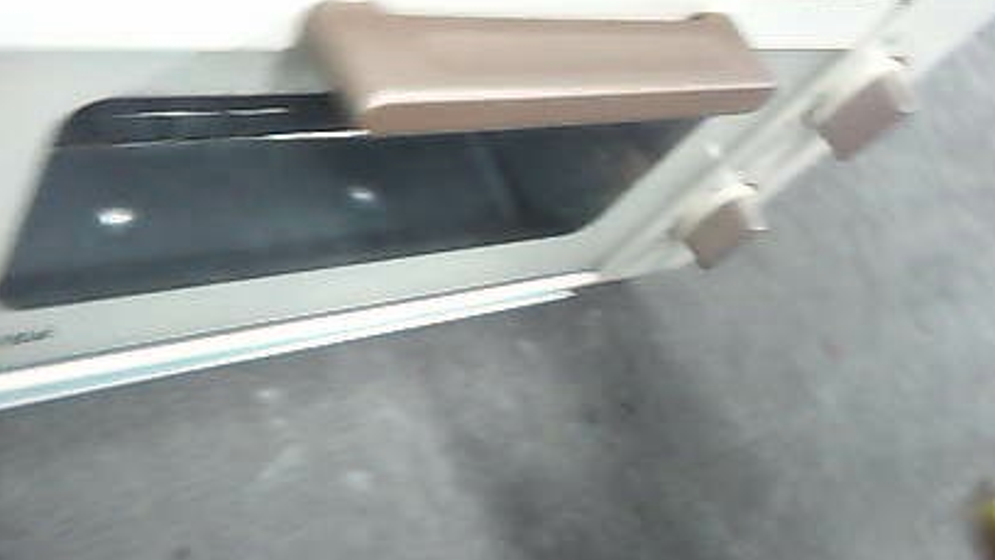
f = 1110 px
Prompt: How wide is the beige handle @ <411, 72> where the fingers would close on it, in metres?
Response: 0.025

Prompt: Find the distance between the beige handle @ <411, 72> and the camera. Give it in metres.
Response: 0.223

